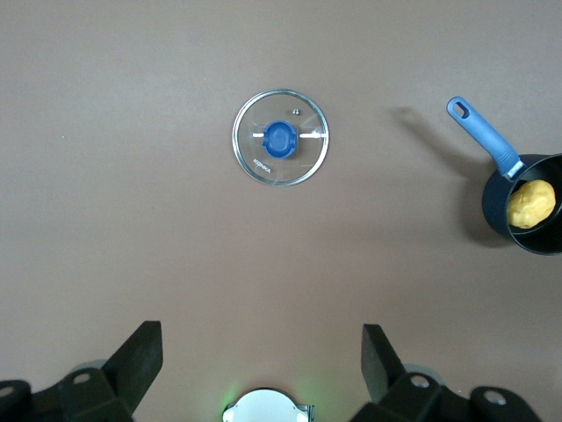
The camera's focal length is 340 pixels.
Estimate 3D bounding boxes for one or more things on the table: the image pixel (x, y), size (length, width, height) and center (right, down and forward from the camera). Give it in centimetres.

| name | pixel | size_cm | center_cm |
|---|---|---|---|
| glass pot lid | [280, 136] | [17.0, 16.7, 6.1] | [-0.1, -12.7, 59.3] |

